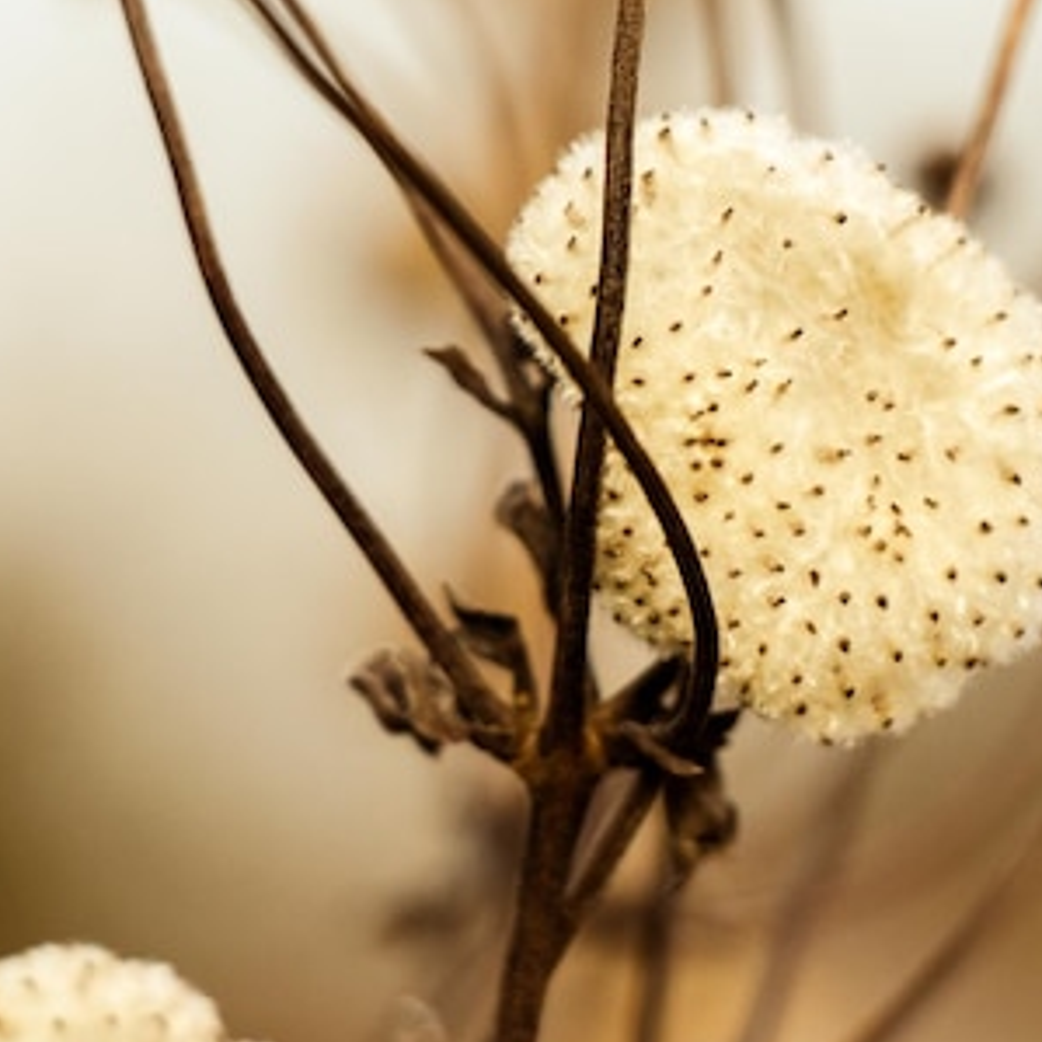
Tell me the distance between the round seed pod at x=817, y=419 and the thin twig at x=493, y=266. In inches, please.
0.8
